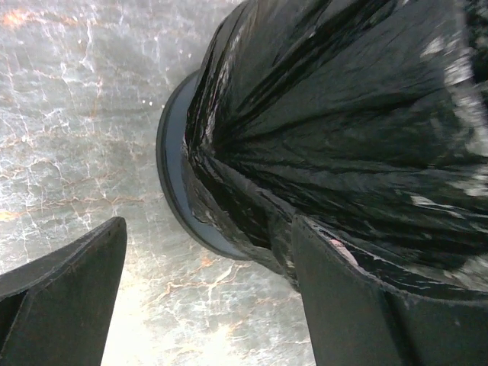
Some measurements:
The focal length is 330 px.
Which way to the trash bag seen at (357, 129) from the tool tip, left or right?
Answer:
Should be right.
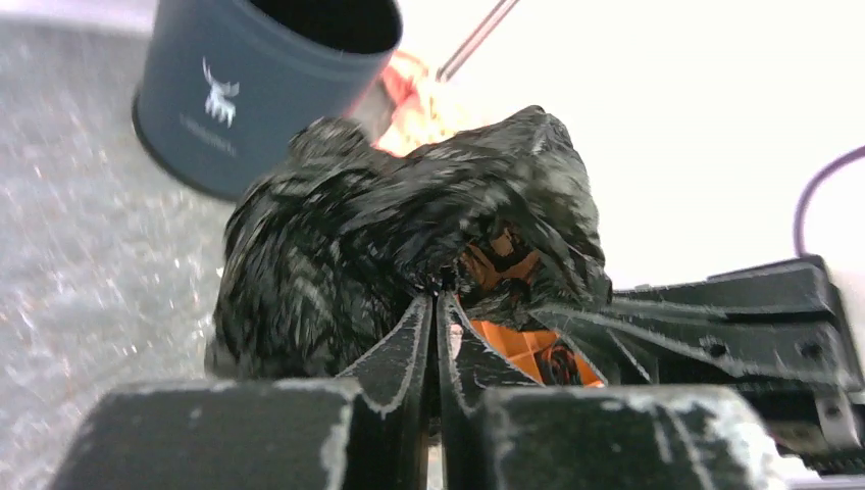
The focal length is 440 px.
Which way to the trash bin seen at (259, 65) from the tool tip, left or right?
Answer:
Should be left.
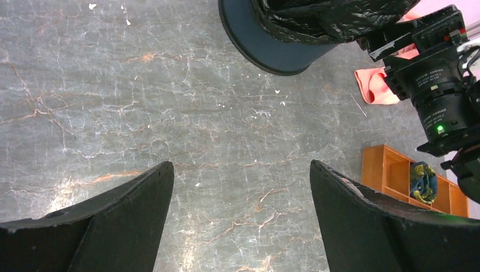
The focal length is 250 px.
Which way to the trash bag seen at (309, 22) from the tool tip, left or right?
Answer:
Should be right.
